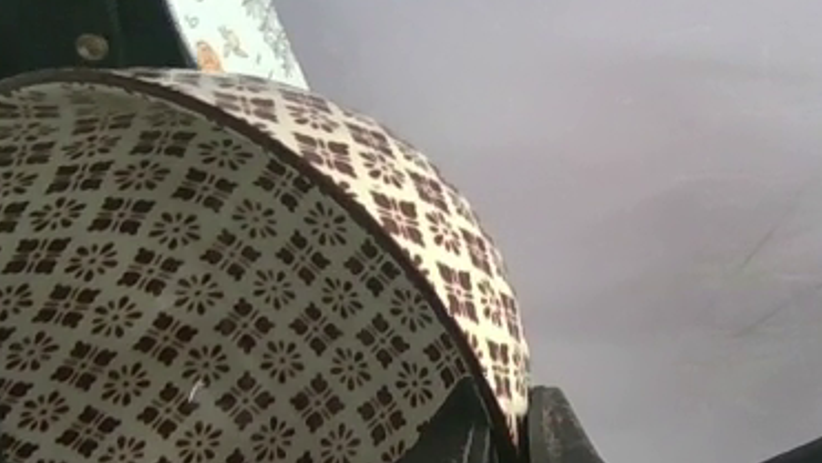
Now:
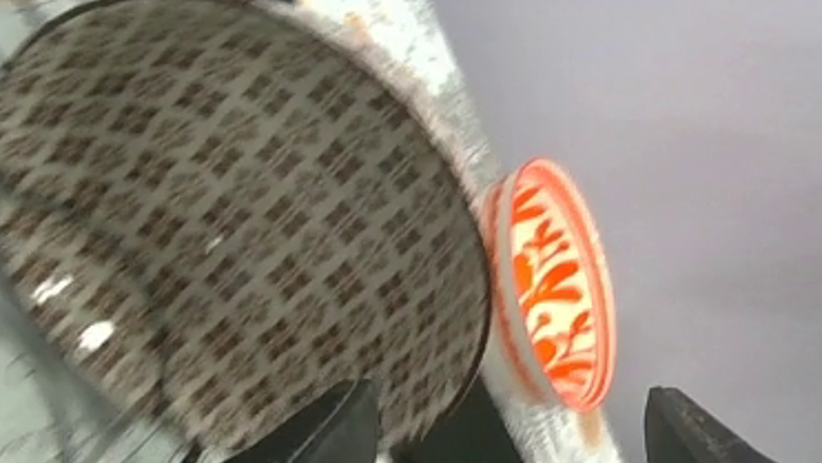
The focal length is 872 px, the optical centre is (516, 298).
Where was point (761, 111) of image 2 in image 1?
[636, 151]
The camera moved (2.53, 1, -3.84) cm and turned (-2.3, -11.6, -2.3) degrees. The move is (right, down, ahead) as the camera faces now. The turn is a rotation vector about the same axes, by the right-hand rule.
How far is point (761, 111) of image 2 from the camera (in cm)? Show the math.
In image 1: (636, 151)
Lens distortion: small
Corrected for the turn = (636, 151) rotated by (2.3, 11.6, 2.3) degrees = (832, 115)
Disparity in x = 832 - 761 = 71 px
Pixels from centre = 832 - 516 = 316 px
Depth = (focal length · move right - pixels from centre · move ahead) / disparity = (872 · 2.53 - 316 · (-3.84)) / 71 = (2206.16 - (-1213.44)) / 71 = 3419.6 / 71 = 48.2 cm
